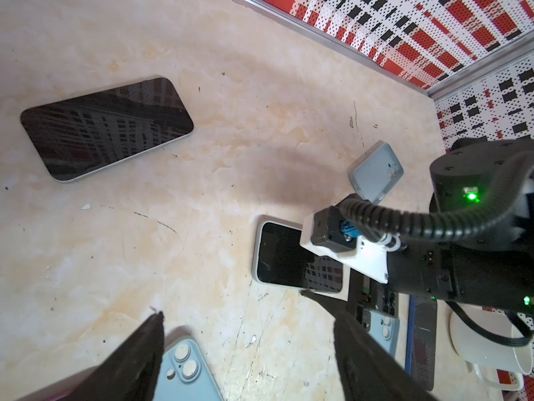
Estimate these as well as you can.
Along the approach vector, what's the offset from the TCP to the phone @ (85, 132) (inches)?
6 in
would 1.1 in of forward travel leave the gripper short of the blue case @ (199, 387)
True or false?
True
Where do I need to move, side to side and up and down, to be pointing at the phone @ (85, 132) (inches)?
6 in left, 2 in up
The blue case @ (199, 387), left or right of the fingertips, and how much (inches)?
2 in left
In the wrist-mounted camera's picture, how far above or below the tool's aim does the blue case @ (199, 387) appear (inches)?
7 in down
